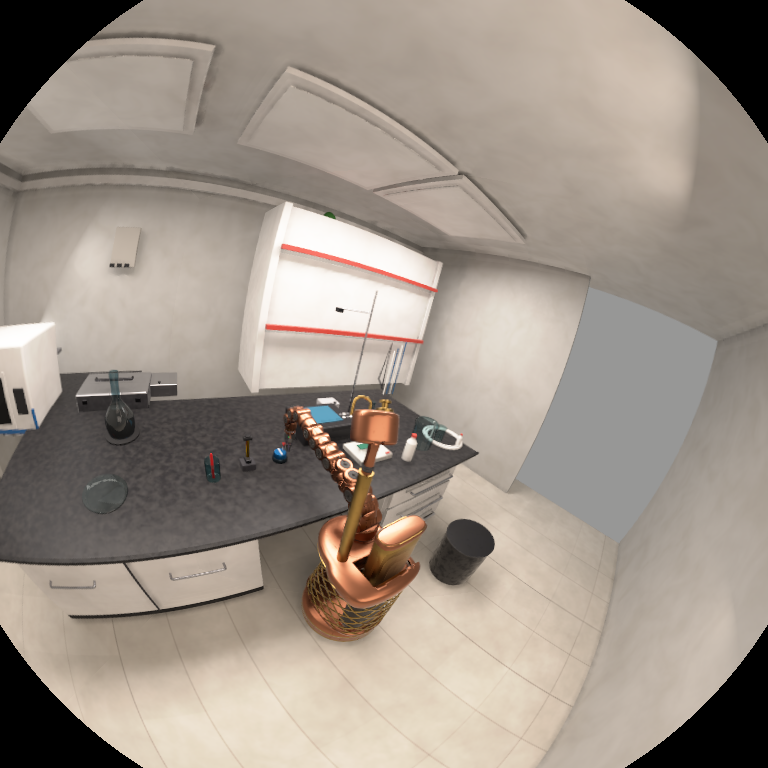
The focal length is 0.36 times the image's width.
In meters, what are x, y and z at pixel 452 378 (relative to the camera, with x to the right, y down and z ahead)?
(1.025, -0.082, 4.003)

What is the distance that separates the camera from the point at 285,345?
2.583 meters

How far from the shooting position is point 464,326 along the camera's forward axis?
12.492ft

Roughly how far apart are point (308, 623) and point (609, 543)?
386.0 cm

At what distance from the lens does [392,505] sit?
6.410 feet

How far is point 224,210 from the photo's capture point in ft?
7.368

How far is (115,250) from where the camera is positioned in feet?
5.035

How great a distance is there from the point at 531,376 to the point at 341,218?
3.206 metres

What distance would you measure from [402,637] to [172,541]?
1.608m

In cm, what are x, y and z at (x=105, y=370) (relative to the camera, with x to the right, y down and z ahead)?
(-317.4, -15.4, 195.0)

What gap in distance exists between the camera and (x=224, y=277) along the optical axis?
2.604 meters

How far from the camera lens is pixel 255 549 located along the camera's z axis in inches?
49.35

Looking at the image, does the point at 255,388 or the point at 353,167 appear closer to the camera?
the point at 353,167

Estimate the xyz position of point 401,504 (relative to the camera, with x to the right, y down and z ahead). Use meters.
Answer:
(0.141, 0.971, 2.055)

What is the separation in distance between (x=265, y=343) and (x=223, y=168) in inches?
75.43

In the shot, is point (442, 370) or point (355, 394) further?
point (442, 370)

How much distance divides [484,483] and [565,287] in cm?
281.9

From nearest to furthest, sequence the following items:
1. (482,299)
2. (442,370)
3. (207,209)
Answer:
(207,209)
(482,299)
(442,370)

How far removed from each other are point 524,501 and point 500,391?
1602 mm

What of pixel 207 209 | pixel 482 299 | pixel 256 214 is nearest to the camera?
pixel 207 209

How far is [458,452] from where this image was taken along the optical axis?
233.3cm

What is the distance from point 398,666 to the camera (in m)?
1.098
